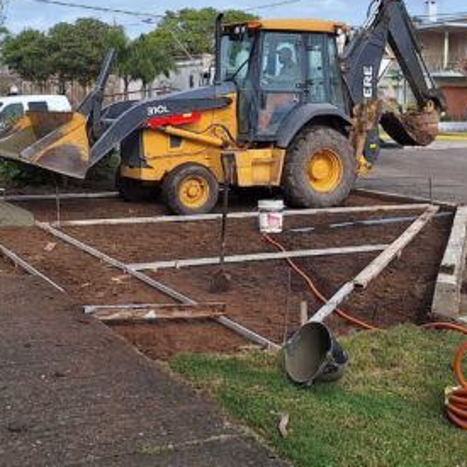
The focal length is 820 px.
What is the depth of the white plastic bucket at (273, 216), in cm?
761.7
